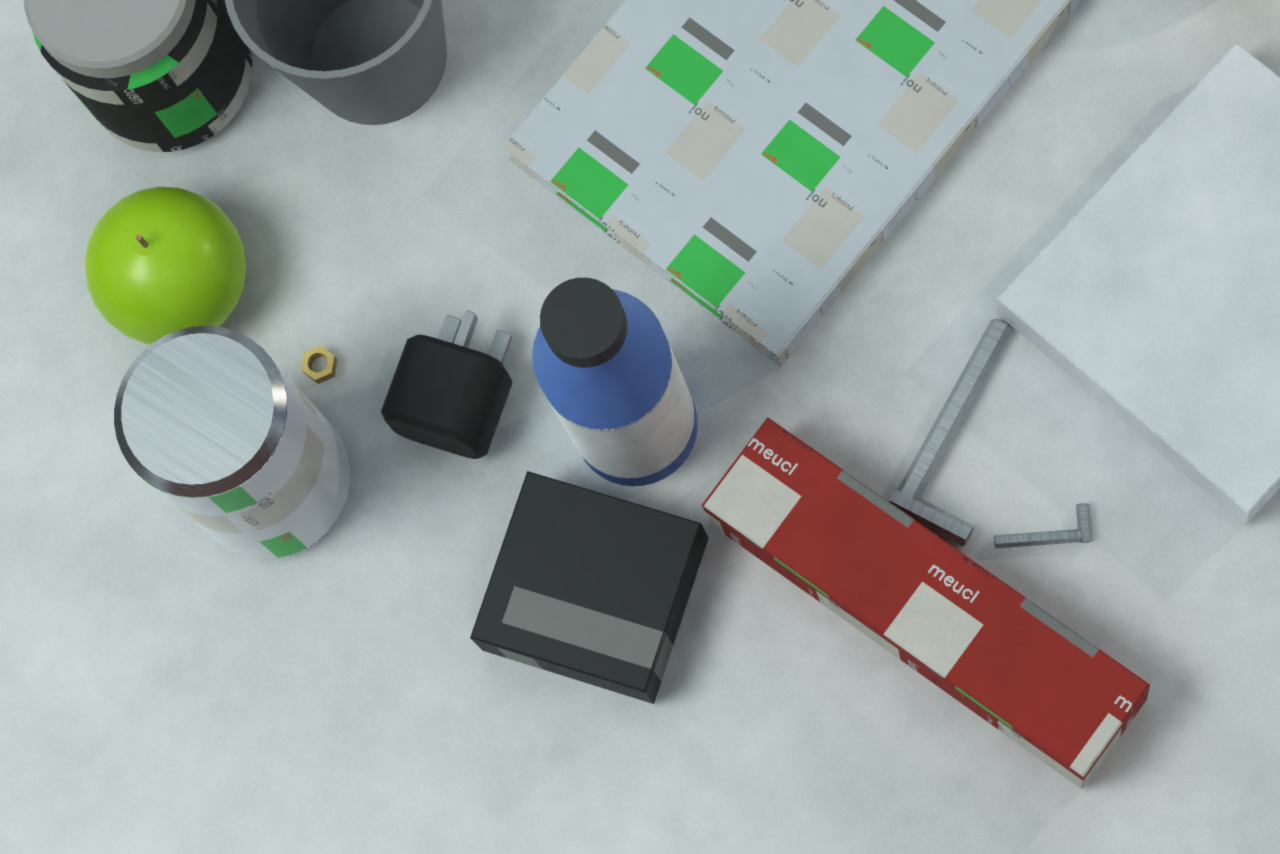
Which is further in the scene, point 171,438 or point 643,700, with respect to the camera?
point 643,700

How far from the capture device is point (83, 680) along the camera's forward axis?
127.8 cm

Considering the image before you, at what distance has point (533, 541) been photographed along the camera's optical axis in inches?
48.73

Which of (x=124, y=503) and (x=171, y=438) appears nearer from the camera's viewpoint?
(x=171, y=438)

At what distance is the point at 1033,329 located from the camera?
1.241 metres

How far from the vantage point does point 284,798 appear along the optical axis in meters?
1.256

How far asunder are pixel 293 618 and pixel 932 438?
267 millimetres

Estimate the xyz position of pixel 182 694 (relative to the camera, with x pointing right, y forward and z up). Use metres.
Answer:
(-0.184, 1.271, -0.108)

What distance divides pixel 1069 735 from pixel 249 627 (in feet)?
1.093

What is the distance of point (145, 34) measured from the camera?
48.54 inches

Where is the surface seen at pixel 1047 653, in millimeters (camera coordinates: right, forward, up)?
(154, 1195, -86)

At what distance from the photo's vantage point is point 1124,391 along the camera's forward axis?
4.036 ft

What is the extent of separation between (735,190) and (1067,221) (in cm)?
13.5

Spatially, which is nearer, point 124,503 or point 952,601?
point 952,601

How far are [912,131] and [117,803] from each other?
0.418 metres

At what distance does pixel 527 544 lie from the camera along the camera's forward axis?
48.73 inches

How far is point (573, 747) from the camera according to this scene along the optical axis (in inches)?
49.10
